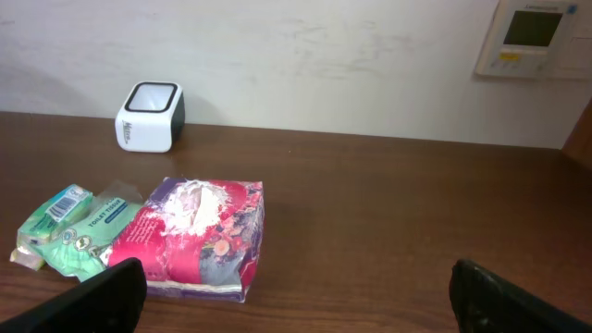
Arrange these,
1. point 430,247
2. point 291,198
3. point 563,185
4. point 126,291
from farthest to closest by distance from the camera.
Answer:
1. point 563,185
2. point 291,198
3. point 430,247
4. point 126,291

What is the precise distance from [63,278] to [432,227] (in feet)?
1.360

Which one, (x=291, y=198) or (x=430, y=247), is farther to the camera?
(x=291, y=198)

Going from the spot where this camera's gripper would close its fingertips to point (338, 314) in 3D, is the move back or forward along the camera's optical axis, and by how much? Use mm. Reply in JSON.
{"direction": "forward", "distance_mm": 176}

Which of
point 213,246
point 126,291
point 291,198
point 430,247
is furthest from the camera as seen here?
point 291,198

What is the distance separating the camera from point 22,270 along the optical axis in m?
0.289

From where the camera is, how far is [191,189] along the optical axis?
317mm

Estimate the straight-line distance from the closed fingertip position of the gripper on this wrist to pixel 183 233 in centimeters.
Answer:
19.6

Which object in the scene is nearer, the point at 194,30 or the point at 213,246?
the point at 213,246

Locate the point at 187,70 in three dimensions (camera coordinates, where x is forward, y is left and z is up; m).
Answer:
(0.578, 0.205, 0.183)

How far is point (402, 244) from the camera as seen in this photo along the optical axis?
13.97 inches

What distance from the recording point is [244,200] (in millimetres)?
314

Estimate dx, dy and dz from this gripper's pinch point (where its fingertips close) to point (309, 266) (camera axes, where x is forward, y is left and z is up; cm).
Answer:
(22.2, -1.7, -7.2)

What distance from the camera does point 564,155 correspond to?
24.22 inches

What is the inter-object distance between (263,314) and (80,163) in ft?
1.288

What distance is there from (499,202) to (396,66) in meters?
0.290

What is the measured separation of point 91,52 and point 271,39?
34.6cm

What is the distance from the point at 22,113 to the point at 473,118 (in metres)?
0.933

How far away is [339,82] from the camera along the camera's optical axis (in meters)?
0.580

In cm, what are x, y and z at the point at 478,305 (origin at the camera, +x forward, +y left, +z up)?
(8.0, -5.0, -3.8)

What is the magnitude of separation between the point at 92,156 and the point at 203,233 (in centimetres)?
34.4

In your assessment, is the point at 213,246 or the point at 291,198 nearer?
the point at 213,246

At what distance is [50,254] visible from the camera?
262 mm

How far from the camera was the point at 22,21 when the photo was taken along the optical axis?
544mm

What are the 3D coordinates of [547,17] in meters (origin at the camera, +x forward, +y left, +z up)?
(0.474, -0.404, 0.236)

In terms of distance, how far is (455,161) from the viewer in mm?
559

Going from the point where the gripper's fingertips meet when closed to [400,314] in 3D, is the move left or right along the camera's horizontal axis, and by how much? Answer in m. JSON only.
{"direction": "right", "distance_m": 0.100}
